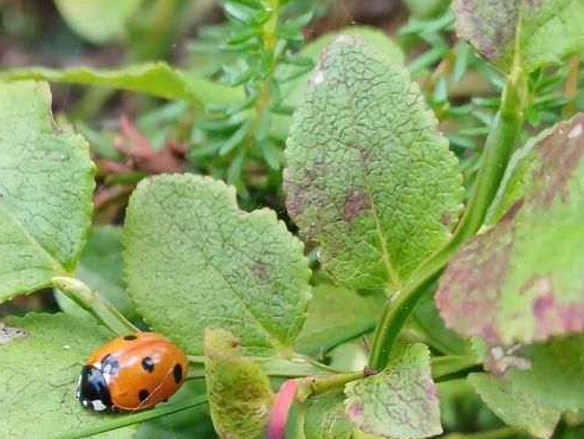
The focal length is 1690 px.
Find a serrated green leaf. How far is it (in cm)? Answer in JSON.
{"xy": [369, 168], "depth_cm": 10.0}
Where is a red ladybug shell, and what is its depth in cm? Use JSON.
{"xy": [132, 373], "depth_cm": 10.4}
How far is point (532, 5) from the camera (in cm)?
9.6
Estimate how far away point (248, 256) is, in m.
0.10
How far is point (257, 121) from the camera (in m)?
0.12
